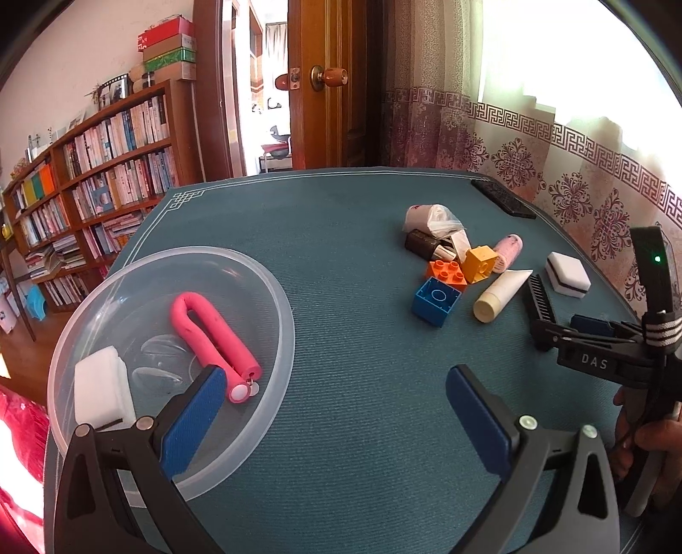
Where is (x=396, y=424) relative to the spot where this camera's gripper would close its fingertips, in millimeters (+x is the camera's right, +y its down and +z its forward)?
(38, 49, 16)

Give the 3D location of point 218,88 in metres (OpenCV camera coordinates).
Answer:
(-0.526, -0.905, 0.813)

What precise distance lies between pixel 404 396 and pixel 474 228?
0.919 feet

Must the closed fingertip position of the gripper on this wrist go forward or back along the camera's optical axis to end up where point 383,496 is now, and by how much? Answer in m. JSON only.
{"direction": "back", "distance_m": 0.019}

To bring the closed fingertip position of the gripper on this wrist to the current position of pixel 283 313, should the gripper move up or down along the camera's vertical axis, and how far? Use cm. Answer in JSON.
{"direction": "up", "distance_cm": 2.0}

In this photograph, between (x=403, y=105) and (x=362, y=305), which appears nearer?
(x=362, y=305)

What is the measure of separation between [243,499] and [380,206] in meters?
0.38

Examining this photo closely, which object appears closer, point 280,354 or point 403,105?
point 280,354

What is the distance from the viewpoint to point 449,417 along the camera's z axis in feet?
0.48

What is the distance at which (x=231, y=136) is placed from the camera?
1.05 meters

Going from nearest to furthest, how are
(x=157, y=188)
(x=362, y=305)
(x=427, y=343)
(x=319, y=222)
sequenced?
(x=427, y=343)
(x=362, y=305)
(x=319, y=222)
(x=157, y=188)

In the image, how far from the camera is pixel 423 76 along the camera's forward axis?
19.14 inches

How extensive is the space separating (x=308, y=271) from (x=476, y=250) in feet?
0.56

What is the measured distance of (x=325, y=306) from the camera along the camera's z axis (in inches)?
8.71

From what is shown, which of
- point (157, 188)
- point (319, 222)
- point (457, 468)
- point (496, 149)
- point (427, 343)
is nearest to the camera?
point (457, 468)

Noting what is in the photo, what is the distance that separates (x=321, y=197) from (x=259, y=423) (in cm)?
34.6

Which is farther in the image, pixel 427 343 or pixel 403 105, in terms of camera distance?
pixel 403 105

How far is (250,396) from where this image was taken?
0.15 metres

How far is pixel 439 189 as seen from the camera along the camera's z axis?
1.445 ft

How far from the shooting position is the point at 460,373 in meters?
0.09

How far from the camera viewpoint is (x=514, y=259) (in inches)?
10.28

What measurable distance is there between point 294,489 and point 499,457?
0.368ft

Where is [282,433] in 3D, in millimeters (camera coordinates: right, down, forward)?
(-33, 87, 141)

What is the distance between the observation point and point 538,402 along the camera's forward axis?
5.69 inches

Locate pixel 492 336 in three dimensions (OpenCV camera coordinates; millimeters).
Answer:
(135, 39, 195)

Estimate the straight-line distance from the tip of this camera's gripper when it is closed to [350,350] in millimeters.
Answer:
60

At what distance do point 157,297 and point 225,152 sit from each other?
1.11 metres
